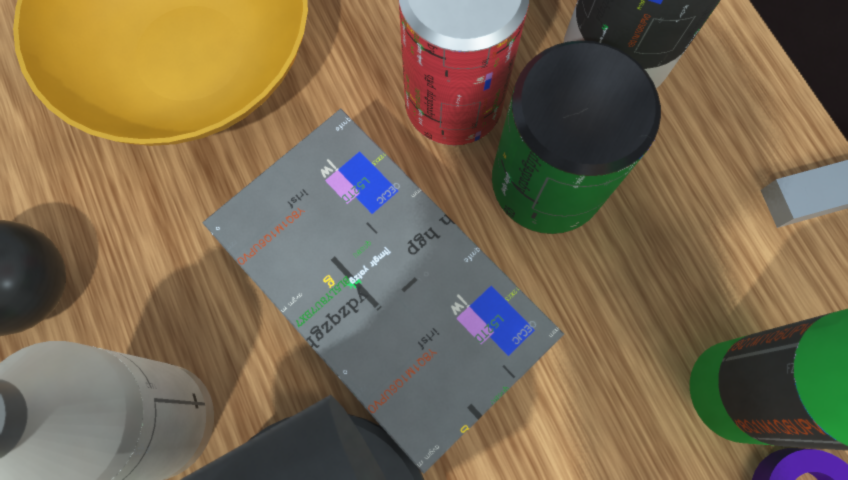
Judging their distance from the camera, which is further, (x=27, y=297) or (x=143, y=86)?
(x=143, y=86)

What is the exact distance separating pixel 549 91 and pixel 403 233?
0.106 m

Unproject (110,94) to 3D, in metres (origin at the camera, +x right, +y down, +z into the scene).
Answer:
(-0.207, -0.096, 0.431)

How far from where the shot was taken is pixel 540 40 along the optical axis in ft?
1.493

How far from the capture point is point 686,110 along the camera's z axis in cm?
44.1

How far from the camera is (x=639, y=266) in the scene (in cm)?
41.2

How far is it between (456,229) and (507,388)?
8.8 cm

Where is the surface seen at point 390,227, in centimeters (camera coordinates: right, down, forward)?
(-1.8, -0.7, 35.5)

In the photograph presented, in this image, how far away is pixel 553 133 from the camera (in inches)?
12.45

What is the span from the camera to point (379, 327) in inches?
13.40

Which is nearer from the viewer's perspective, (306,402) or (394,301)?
(394,301)

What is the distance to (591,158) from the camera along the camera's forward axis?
0.313m

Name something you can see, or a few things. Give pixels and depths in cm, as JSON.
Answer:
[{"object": "can", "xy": [572, 134], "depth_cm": 31.6}]

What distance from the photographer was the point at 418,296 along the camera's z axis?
0.345 meters

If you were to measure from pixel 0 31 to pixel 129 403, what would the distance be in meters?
0.329

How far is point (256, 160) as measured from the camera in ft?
1.414

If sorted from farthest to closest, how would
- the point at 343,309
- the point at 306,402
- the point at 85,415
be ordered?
the point at 306,402
the point at 343,309
the point at 85,415

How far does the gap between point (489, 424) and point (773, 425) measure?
15.0 centimetres
